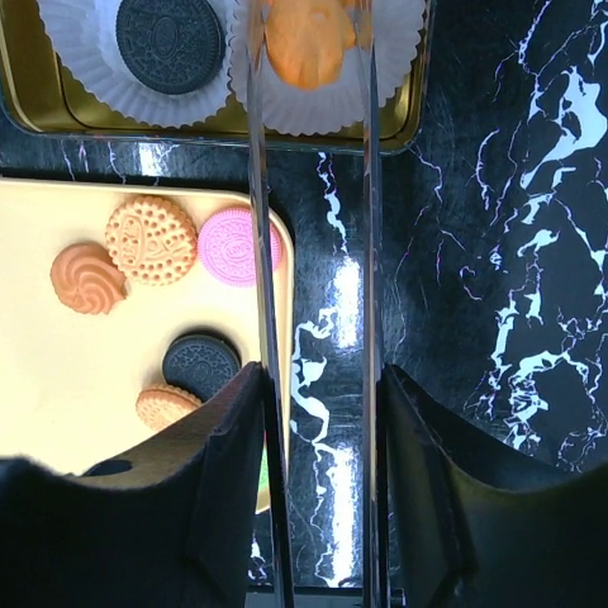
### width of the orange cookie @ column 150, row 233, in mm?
About 48 mm.

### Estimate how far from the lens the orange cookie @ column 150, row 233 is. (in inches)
About 10.2 in.

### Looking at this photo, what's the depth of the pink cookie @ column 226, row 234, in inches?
About 10.3 in.

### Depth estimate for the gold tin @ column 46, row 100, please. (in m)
About 0.243 m.

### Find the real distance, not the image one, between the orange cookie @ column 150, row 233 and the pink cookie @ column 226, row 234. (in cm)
About 3.9 cm.

